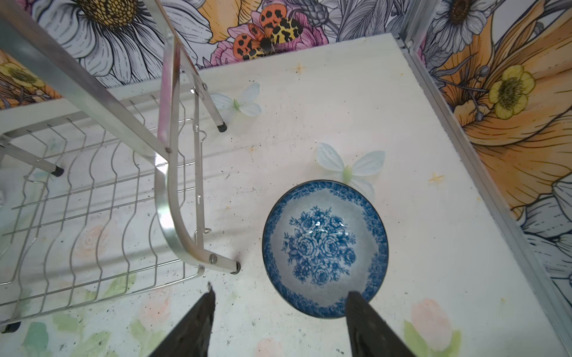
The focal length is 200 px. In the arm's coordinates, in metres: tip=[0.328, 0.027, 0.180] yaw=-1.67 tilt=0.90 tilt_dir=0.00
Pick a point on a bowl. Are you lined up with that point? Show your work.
Bowl: at (324, 239)
Going straight down, the gripper lands at: (291, 295)
Error right in the image ≈ 0.035 m
Error up in the image ≈ 0.049 m
Image right, in the arm's axes = (cos(yaw), sin(yaw)) = (cos(-1.67), sin(-1.67)) = (-0.099, -0.995)
Image up, in the arm's axes = (-sin(yaw), cos(yaw)) = (0.995, -0.099)
Move = error right × image right + error up × image up = 0.035 × (-0.099, -0.995) + 0.049 × (0.995, -0.099) = (0.045, -0.040) m
Goal = tip + move = (0.328, 0.027) + (0.045, -0.040) = (0.373, -0.013) m
Distance to move = √(0.045² + (-0.040)²) = 0.060 m
Lined up (within 0.02 m)? 0.060 ≥ 0.02, so no
